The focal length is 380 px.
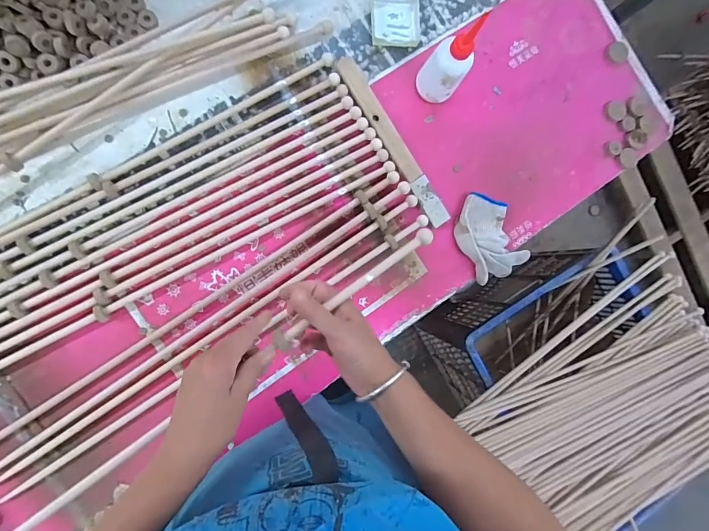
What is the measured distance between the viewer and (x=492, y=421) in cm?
90.8

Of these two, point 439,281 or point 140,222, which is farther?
point 439,281

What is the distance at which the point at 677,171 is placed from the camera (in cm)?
132.0

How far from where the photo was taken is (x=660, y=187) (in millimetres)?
1321

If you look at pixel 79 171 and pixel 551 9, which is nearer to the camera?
pixel 79 171

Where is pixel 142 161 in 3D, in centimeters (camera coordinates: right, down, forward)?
(-30.6, -15.0, 54.0)

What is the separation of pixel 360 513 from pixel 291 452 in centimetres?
13.7

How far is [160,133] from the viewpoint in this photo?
0.54 m

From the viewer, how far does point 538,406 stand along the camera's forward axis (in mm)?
936

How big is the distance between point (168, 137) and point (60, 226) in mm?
192

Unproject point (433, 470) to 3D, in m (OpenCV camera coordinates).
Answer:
(0.071, 0.186, 0.344)

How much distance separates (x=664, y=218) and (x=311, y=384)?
142.2 cm

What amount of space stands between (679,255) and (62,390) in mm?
1780

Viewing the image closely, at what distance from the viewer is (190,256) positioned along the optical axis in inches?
21.69

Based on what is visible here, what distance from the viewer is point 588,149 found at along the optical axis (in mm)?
660

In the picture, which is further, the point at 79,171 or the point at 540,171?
the point at 540,171

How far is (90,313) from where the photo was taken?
0.52 m

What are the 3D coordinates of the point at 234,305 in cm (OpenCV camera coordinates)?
(-17.8, 5.9, 55.7)

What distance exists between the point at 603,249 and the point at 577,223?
0.54 m

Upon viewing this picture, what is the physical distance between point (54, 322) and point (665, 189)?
171.3 cm

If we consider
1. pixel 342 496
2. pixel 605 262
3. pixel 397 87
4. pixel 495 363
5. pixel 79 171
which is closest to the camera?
pixel 342 496

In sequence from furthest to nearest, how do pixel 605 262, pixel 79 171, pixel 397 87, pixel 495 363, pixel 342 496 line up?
1. pixel 495 363
2. pixel 605 262
3. pixel 397 87
4. pixel 79 171
5. pixel 342 496

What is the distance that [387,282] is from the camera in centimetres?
60.0
